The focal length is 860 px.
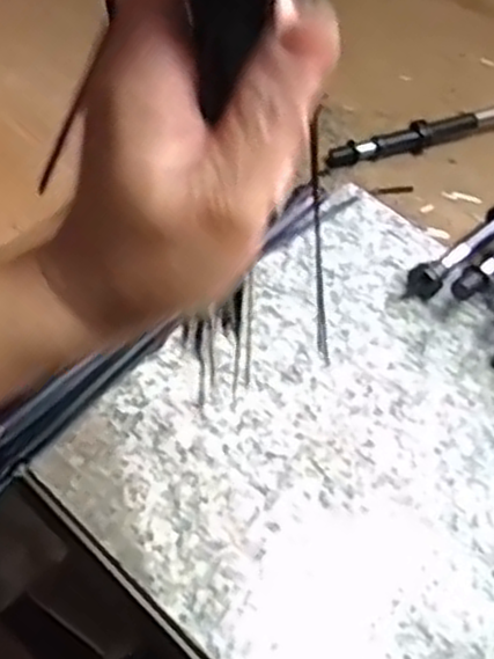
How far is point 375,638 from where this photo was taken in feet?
1.285

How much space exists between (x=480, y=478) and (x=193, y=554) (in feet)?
0.472

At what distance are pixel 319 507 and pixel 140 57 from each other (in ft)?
0.860

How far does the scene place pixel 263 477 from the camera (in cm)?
42.2

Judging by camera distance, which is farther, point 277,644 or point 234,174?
point 277,644

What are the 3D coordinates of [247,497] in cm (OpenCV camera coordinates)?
(-0.1, 7.7, 41.6)

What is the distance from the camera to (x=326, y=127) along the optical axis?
580 millimetres

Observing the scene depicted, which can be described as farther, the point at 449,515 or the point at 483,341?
the point at 483,341

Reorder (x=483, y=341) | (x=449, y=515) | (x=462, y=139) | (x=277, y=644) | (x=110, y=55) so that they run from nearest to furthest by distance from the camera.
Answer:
1. (x=110, y=55)
2. (x=277, y=644)
3. (x=449, y=515)
4. (x=483, y=341)
5. (x=462, y=139)

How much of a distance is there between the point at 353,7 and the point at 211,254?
0.485 m

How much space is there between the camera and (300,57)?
208mm

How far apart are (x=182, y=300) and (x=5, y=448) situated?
196 mm

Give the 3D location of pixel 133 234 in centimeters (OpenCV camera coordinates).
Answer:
(-3.1, -2.6, 23.0)

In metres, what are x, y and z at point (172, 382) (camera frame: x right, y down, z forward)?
(-0.038, 0.026, 0.441)

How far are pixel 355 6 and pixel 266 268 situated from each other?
28.1 centimetres

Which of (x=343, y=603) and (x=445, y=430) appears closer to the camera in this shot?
(x=343, y=603)

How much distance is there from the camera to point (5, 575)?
0.901 meters

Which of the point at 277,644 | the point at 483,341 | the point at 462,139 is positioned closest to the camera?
the point at 277,644

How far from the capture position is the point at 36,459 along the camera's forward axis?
0.410 m

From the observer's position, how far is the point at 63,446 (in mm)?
416

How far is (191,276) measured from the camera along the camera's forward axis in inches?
9.38

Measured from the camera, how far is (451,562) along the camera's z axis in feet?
1.356
